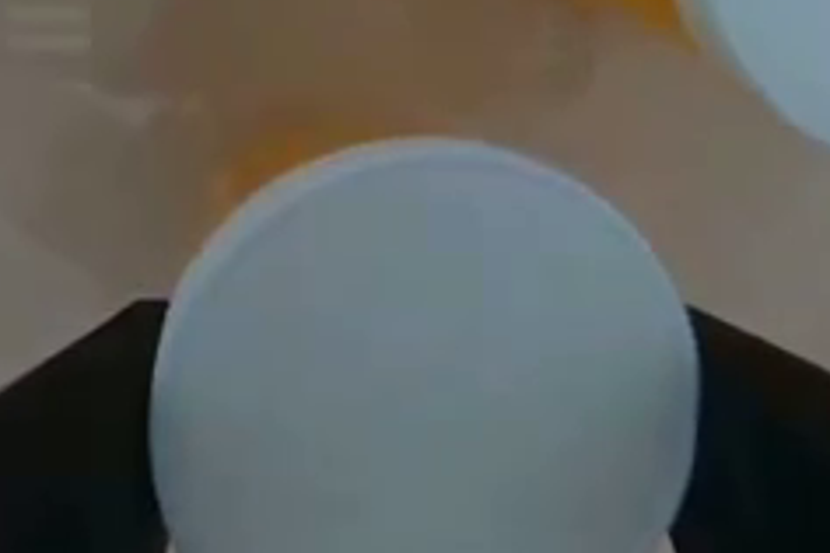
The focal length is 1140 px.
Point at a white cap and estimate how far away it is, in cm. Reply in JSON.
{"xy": [429, 369], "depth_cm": 8.7}
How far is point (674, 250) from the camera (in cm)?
17.2
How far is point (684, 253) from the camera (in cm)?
17.3
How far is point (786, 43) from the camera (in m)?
0.09
